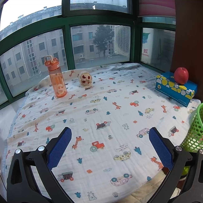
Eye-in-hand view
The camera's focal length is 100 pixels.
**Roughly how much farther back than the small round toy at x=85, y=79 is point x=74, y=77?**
15.7 cm.

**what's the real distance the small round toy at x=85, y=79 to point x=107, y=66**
33.3 cm.

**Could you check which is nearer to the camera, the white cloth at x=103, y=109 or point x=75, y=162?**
Point x=75, y=162.

